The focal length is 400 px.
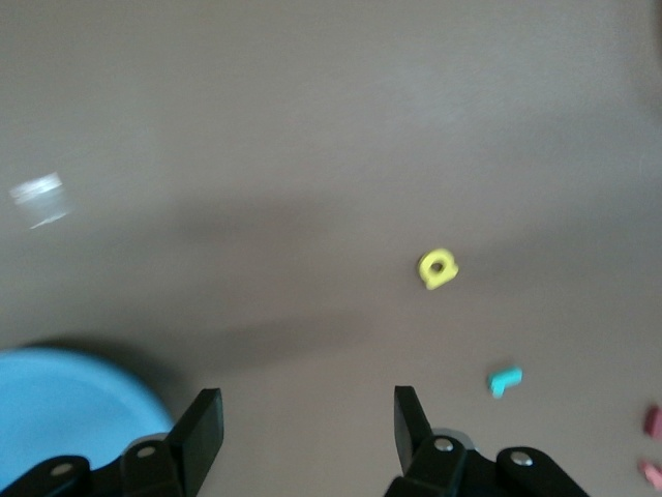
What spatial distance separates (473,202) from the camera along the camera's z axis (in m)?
0.299

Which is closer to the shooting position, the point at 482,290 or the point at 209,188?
the point at 209,188

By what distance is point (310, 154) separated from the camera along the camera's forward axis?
285 mm

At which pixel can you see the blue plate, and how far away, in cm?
(62, 404), 31.4 cm

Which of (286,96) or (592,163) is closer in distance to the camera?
(286,96)

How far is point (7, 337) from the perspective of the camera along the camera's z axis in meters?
0.303

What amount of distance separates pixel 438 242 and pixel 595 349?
0.167 m

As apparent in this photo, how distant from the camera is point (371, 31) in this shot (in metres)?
0.269

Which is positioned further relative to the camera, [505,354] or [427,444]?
[505,354]

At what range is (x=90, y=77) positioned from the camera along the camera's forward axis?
0.266m

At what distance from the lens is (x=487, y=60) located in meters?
0.277

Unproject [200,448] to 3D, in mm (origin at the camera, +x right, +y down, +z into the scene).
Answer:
(-44, 64, 130)

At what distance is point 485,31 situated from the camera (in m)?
0.273

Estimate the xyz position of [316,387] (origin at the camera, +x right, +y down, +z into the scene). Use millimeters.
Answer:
(-15, 110, 326)

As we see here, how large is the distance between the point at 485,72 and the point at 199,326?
0.920 ft

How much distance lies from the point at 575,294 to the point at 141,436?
1.211 ft

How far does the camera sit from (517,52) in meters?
0.277

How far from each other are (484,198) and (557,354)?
14.9 cm
